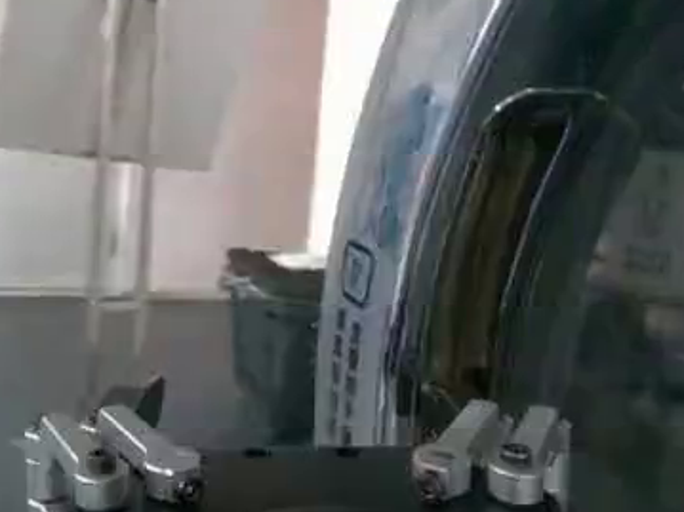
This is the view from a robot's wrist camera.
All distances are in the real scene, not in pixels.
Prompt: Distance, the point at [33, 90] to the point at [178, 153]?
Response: Just about 26.8 cm.

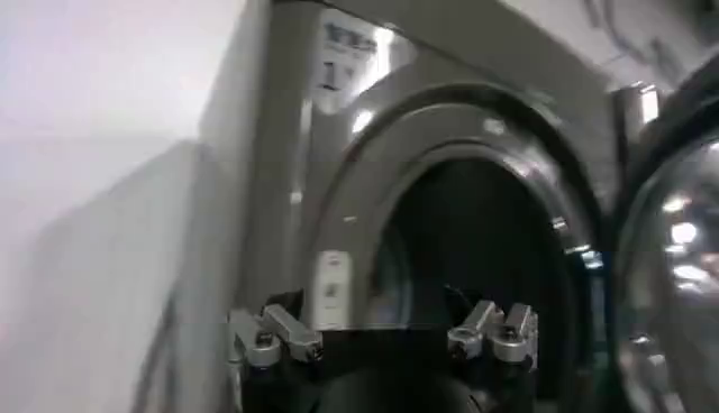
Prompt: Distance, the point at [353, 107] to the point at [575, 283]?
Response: Just about 47.0 cm.

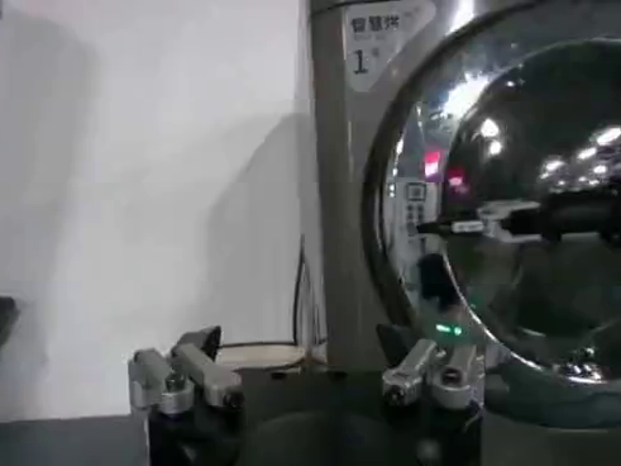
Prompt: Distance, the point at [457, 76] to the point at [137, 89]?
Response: Just about 124.4 cm.

